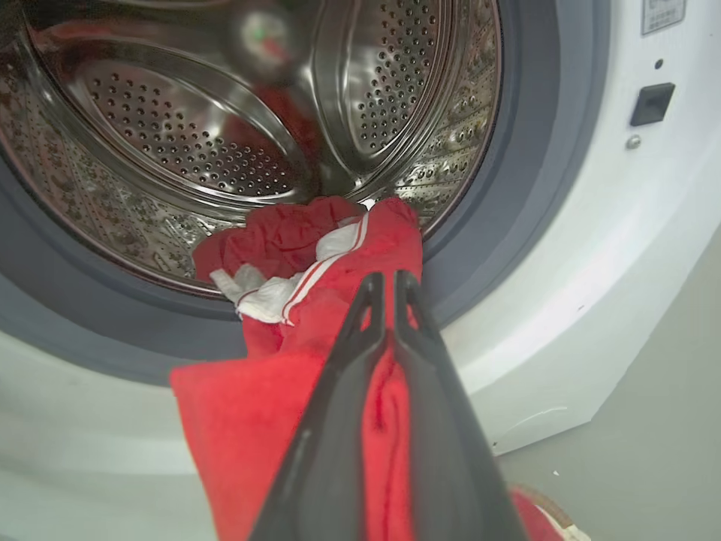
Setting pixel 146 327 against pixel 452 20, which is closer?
pixel 146 327

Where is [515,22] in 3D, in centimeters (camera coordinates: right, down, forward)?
(7.7, -12.4, 17.3)

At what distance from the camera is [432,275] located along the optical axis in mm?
287

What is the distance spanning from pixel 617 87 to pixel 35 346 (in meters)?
0.353

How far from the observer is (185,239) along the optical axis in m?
0.510

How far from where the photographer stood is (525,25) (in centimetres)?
16.7

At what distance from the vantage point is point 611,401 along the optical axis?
531 millimetres

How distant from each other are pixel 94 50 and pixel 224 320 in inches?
15.72

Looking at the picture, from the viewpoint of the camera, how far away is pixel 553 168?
201mm

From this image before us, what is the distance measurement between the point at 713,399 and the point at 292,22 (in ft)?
2.627

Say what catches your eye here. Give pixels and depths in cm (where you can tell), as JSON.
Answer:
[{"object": "drum", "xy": [165, 128], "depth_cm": 53.0}, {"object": "red cloth", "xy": [255, 420]}]

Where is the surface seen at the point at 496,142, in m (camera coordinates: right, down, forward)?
(0.090, -0.085, 0.236)

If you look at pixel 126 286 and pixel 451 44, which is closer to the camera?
pixel 126 286

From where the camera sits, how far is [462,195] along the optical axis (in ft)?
0.938

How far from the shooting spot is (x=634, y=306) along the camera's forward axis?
0.955 feet

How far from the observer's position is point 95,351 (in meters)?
0.236

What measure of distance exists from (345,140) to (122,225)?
12.56 inches
